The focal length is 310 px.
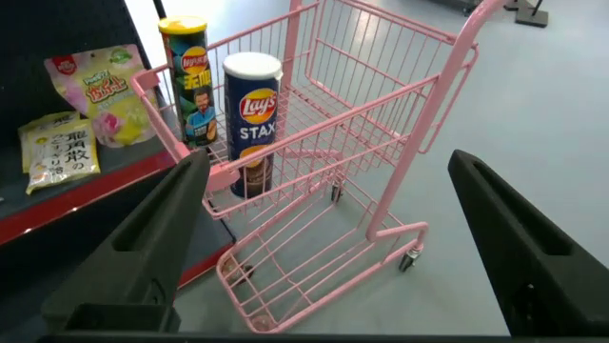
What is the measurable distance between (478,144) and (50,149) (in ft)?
5.269

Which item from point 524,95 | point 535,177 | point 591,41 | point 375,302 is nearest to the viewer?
point 375,302

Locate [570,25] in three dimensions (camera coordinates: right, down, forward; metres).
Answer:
(2.125, -1.179, 2.454)

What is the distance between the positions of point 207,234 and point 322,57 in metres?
1.607

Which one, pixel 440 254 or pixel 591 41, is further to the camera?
pixel 591 41

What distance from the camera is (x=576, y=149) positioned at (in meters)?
1.476

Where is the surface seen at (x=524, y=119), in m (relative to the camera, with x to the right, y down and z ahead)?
(1.165, -0.287, 1.617)

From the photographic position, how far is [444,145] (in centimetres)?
147.2

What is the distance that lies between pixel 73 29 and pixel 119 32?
0.094 meters

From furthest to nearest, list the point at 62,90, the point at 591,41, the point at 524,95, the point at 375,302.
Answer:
the point at 591,41, the point at 524,95, the point at 375,302, the point at 62,90

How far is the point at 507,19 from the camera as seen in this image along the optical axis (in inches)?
98.75

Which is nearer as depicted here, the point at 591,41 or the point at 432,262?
the point at 432,262

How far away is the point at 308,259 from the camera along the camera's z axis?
1.054 metres

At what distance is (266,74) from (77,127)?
0.631 m

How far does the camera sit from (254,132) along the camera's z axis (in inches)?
15.75

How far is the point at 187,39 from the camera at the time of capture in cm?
45.1

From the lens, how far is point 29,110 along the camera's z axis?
2.536 feet

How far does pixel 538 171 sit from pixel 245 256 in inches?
51.57

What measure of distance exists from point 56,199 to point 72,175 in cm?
5.5

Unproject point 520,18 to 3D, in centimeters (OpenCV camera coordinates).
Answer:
(173.0, -123.1, 244.8)

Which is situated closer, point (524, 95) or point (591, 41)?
point (524, 95)

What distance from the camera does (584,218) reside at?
1.207 metres

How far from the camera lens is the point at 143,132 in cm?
72.8
